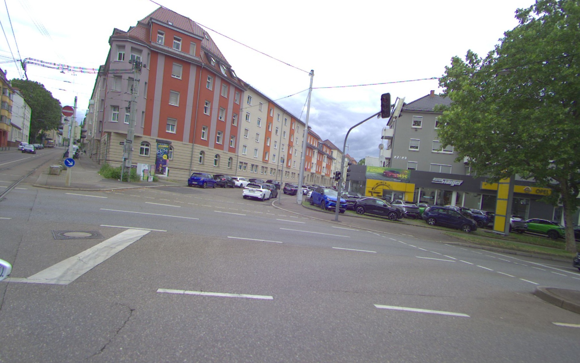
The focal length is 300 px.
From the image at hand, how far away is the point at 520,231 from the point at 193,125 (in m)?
37.4

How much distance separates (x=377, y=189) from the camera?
1373 inches

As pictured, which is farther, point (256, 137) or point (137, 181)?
point (256, 137)

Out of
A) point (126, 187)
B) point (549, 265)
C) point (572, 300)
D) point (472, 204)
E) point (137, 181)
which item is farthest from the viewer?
point (472, 204)

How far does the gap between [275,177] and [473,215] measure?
4135cm

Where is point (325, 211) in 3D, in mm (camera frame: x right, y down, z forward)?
(2547, 1539, 22175)

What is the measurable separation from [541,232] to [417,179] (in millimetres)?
11952

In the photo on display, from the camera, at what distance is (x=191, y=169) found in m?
39.2

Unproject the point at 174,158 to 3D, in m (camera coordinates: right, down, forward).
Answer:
(-14.83, -3.75, 37.80)

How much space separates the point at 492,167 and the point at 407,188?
1382 cm

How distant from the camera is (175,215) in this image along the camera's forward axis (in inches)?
429

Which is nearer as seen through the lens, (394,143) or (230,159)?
(394,143)

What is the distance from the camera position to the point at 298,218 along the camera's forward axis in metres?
17.0

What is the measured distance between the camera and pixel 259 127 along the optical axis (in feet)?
177

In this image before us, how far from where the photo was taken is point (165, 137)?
37.0m

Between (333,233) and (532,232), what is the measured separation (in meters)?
24.9

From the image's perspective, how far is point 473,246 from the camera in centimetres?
1690

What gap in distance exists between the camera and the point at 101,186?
16.2m

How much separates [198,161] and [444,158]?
31.8 meters

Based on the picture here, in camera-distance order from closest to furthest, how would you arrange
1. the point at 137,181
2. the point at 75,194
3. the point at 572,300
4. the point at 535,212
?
the point at 572,300, the point at 75,194, the point at 137,181, the point at 535,212

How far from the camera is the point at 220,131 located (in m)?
43.7

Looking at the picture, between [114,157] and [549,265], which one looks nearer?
[549,265]

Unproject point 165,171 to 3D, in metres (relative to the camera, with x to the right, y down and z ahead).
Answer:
(-14.03, -1.91, 33.36)
